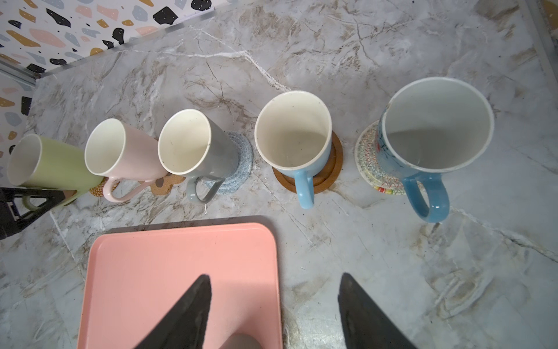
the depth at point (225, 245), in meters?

Point (225, 245) sits about 0.316 m away.

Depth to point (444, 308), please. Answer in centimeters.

Its depth is about 22.7 cm.

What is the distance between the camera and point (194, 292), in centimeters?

7.9 cm or so.

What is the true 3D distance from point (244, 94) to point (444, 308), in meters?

Roughly 0.404 m in a straight line.

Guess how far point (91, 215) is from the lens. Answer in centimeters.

Maybe 42.0 cm.

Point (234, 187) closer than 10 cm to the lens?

No

